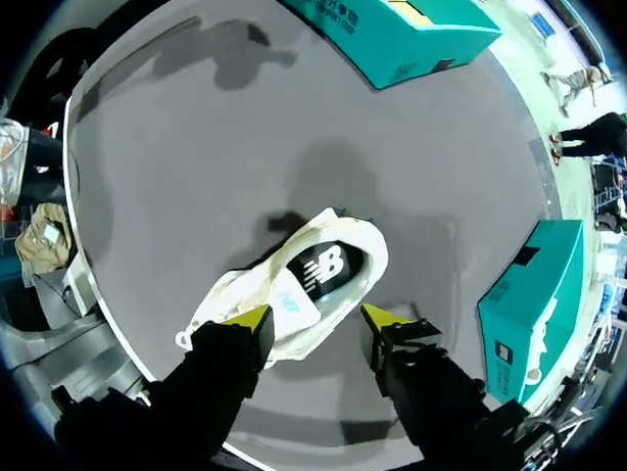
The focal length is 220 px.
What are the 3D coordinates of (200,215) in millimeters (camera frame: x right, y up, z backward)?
(-152, 27, -263)

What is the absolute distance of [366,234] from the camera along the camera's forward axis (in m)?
0.169

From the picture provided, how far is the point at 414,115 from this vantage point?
27.0cm

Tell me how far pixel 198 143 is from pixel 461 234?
16.46 inches

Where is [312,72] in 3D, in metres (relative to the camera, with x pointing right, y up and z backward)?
(-0.002, 0.244, -0.258)

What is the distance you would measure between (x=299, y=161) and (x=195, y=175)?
0.478 feet

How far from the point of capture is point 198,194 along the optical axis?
26.1 centimetres

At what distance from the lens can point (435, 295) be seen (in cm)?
29.0

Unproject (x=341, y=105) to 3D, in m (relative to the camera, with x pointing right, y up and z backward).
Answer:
(0.039, 0.182, -0.264)

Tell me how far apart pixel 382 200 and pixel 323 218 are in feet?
0.277

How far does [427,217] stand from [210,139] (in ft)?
1.070

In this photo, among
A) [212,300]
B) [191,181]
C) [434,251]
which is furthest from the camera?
[434,251]

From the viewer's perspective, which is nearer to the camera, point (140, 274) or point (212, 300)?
point (212, 300)

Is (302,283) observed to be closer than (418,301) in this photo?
Yes

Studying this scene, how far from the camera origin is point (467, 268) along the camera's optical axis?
11.46 inches

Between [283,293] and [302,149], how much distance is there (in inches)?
7.15

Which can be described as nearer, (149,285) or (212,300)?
(212,300)

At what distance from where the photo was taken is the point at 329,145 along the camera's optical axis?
10.51 inches

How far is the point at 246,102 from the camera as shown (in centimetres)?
25.6

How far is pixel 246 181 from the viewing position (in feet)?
0.866

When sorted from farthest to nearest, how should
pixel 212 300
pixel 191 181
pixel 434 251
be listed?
pixel 434 251 > pixel 191 181 > pixel 212 300

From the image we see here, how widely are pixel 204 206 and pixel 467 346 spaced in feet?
1.695

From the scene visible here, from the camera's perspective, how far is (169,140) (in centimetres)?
25.2
